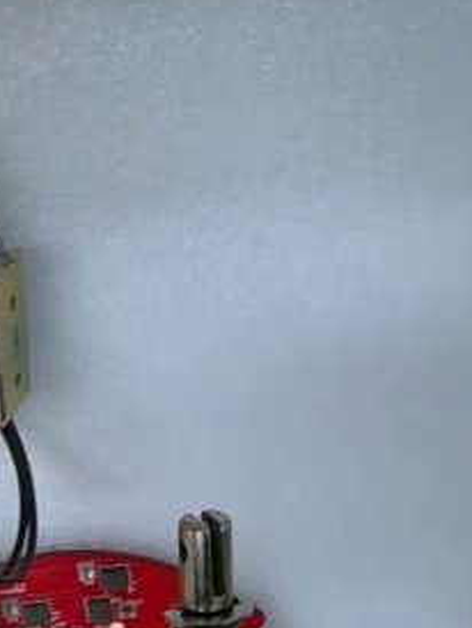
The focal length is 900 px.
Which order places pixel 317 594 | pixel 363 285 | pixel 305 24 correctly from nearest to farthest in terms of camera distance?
pixel 305 24, pixel 363 285, pixel 317 594

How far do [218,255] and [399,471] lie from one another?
0.062 m

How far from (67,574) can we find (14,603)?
0.013m

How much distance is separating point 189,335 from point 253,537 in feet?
0.164

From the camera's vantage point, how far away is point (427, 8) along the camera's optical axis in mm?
153

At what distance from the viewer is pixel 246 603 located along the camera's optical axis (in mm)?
202

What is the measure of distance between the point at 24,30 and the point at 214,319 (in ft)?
0.206

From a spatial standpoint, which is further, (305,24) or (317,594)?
(317,594)

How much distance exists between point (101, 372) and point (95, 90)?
55mm

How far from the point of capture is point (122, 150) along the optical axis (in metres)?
0.159

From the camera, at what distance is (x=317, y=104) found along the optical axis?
0.520 ft

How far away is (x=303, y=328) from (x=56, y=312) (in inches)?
1.88

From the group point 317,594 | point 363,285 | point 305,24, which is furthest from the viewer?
point 317,594

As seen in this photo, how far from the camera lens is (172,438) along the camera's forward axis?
0.184 metres

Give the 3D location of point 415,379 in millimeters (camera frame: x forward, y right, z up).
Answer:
(183, 36, -13)

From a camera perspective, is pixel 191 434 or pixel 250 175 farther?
pixel 191 434

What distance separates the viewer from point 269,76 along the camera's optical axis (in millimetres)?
156

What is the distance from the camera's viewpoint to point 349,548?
0.652 feet

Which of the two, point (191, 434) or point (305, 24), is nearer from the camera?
point (305, 24)

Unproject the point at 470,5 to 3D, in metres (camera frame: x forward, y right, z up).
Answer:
(0.154, 0.040, 0.053)

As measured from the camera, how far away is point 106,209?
16.3cm

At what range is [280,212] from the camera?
0.545 feet

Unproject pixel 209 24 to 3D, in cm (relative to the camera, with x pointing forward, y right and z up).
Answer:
(15.2, -0.4, 4.9)
